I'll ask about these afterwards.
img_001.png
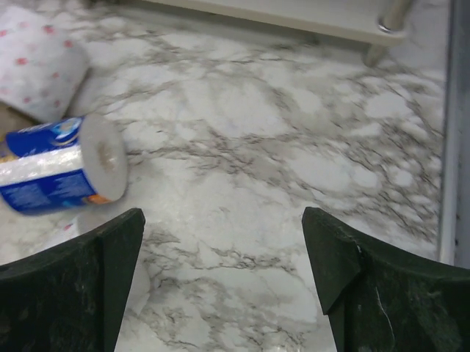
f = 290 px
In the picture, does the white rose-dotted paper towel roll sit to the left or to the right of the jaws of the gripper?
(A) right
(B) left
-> B
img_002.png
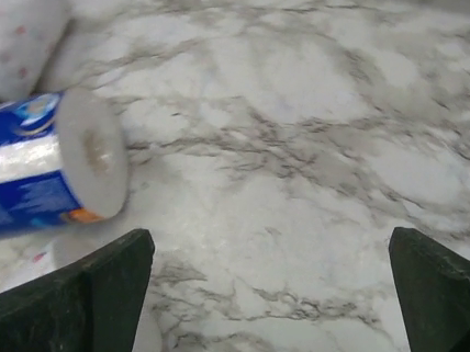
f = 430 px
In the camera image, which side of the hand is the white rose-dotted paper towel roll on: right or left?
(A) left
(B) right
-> A
